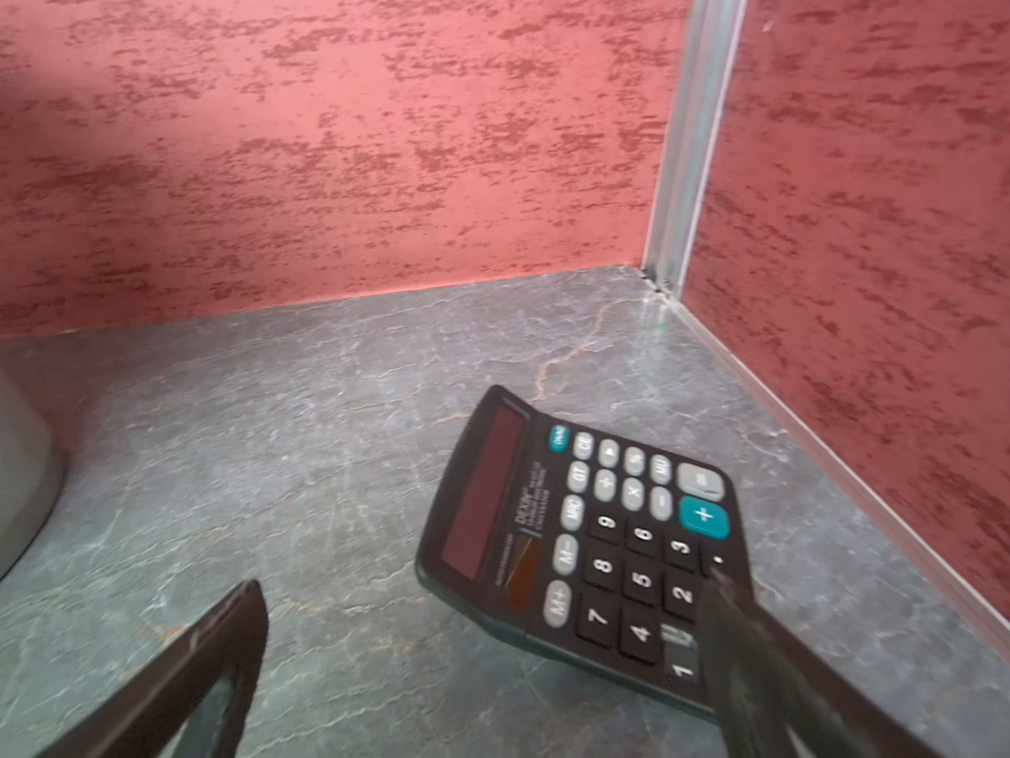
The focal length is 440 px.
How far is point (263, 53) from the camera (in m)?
0.352
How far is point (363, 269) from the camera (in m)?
0.464
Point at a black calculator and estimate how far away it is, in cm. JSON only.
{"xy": [581, 526], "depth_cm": 21.2}
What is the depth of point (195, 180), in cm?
39.3
